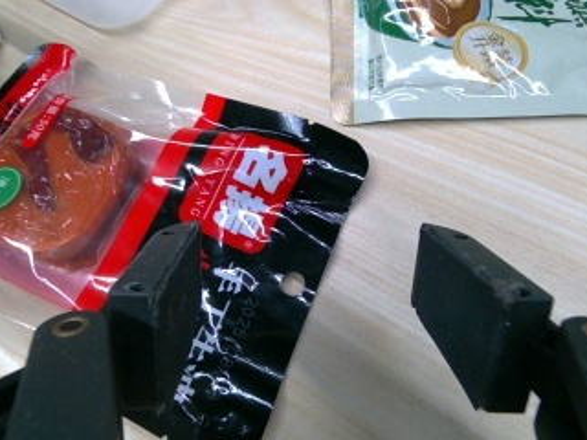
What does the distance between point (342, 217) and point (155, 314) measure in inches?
3.53

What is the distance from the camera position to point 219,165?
14.0cm

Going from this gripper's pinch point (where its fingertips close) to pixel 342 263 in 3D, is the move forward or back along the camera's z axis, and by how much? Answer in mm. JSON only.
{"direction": "forward", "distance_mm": 27}

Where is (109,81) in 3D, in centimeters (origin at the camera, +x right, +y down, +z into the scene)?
(-8.6, -6.4, 18.0)

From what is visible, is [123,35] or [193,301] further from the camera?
[123,35]

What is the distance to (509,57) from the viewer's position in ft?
0.548

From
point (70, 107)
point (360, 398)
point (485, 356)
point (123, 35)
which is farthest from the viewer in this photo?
point (123, 35)

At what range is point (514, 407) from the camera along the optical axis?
7.3 cm

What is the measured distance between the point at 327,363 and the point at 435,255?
0.184ft

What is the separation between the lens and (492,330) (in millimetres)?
71

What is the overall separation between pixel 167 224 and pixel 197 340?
0.130 ft

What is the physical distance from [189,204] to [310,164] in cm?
4.5

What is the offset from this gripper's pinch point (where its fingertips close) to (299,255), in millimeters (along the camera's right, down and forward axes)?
(0, 6, 24)

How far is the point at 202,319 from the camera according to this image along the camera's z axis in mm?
126

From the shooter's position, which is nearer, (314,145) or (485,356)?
(485,356)

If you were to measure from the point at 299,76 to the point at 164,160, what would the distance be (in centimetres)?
7.4

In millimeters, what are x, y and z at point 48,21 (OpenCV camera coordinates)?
(-129, -105, 201)

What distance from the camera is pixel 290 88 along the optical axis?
173mm

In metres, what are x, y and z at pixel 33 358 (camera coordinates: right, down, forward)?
(-0.038, 0.020, 0.056)

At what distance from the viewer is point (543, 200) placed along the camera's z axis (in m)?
0.146

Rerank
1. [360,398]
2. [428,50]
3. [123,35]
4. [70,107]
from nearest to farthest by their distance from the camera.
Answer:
1. [360,398]
2. [70,107]
3. [428,50]
4. [123,35]

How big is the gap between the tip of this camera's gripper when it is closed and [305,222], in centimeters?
2.8

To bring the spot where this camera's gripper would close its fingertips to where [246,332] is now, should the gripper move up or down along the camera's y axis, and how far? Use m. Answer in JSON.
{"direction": "down", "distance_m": 0.029}

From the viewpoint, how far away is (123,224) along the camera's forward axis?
0.132 metres

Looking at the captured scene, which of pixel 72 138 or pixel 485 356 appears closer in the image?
pixel 485 356

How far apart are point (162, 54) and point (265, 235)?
0.364 ft

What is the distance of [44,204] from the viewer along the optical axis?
13.1 centimetres
